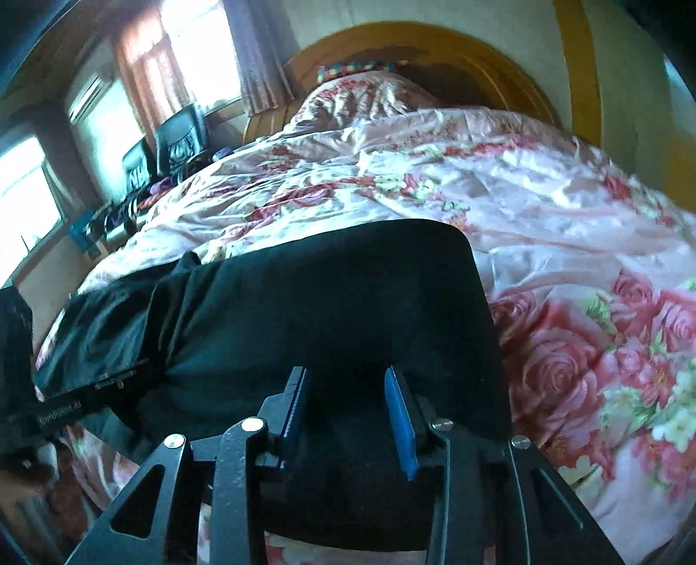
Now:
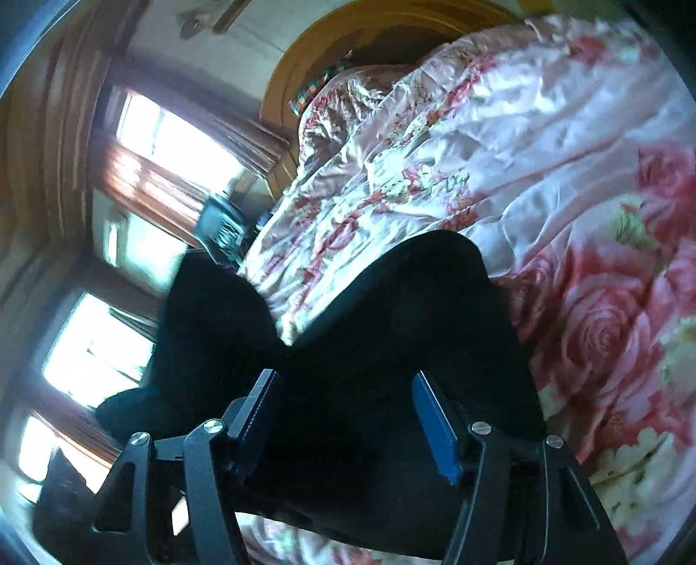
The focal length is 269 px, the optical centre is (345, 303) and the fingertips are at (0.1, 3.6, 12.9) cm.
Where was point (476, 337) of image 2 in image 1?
[462, 329]
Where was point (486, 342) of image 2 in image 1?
[469, 336]
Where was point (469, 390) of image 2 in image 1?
[434, 385]
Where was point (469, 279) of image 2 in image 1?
[461, 282]
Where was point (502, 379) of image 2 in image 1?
[477, 374]
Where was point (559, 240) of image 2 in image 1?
[539, 292]
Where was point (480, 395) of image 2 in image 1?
[445, 391]
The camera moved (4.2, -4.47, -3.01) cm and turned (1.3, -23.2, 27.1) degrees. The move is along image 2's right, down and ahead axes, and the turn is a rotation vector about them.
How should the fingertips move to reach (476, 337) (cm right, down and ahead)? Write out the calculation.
Match in image 1: (462, 329)
Lens distortion: small
With the camera's turn undone = (462, 329) rotated by (-1.3, 23.2, -27.1) degrees = (626, 238)
Disparity in x = 626 - 476 = 150 px
Pixels from centre = 626 - 345 = 281 px
Depth = (focal length * move right - pixels from centre * move ahead) / disparity = (269 * 4.2 - 281 * (-3.01)) / 150 = (1129.8 - (-845.81)) / 150 = 1975.61 / 150 = 13.2 cm
Right of the camera ≈ 7.1 cm
Down from the camera ≈ 1.8 cm
From the fingertips = (right, down, depth) - fingertips = (7.1, 1.8, 13.2) - (0.1, 3.6, 12.9) = (7.0, -1.8, 0.3) cm
Would closing now pinch that exact spot? no
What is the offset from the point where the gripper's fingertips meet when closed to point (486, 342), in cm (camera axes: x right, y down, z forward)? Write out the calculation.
Match in image 1: (469, 336)
Lens distortion: noticeable, but triangulation still works here
With the camera's turn undone = (469, 336) rotated by (-1.3, 23.2, -27.1) degrees = (643, 241)
Disparity in x = 643 - 486 = 157 px
Pixels from centre = 643 - 345 = 298 px
Depth = (focal length * move right - pixels from centre * move ahead) / disparity = (269 * 4.2 - 298 * (-3.01)) / 157 = (1129.8 - (-896.98)) / 157 = 2026.78 / 157 = 12.9 cm
Right of the camera ≈ 7.6 cm
Down from the camera ≈ 2.1 cm
From the fingertips = (right, down, depth) - fingertips = (7.6, 2.1, 12.9) - (0.1, 3.6, 12.9) = (7.5, -1.5, 0.0) cm
Would closing now pinch that exact spot? no
